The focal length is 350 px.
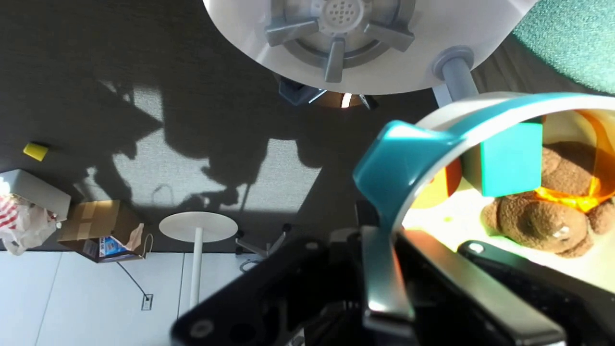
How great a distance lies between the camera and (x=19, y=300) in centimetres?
267.8

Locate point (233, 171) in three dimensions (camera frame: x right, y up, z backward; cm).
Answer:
(-46.8, 2.0, -217.6)

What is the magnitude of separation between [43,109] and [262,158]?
41.48 inches

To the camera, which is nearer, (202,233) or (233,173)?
(233,173)

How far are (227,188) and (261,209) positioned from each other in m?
0.431

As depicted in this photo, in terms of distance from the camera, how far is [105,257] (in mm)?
2482

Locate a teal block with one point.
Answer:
(511,161)

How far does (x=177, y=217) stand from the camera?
8.616ft

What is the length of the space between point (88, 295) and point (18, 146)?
1554 mm

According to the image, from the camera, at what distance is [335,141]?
1980mm

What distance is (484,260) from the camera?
11.6 centimetres

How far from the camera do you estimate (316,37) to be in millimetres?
339

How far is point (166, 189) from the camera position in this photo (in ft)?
7.456

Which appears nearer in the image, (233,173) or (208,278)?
(233,173)

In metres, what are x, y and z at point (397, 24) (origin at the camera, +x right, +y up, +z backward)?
(0.081, 0.139, -0.326)

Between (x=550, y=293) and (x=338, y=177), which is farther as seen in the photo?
(x=338, y=177)

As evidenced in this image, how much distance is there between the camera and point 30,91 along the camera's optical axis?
146.8cm

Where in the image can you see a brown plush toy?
(543, 221)

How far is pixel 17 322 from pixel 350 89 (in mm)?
3316
